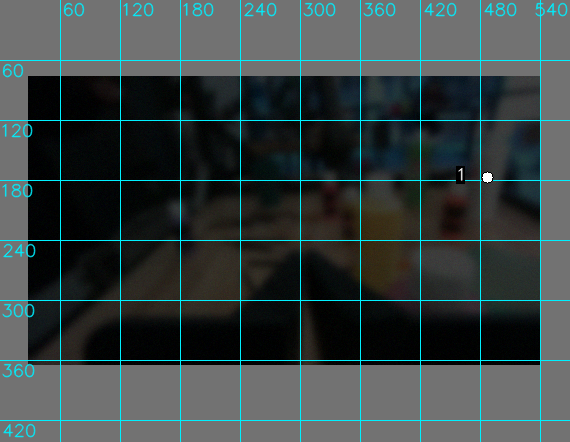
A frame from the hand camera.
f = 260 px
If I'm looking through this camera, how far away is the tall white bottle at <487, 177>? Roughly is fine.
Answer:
45 cm
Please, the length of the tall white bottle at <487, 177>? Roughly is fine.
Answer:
16 cm
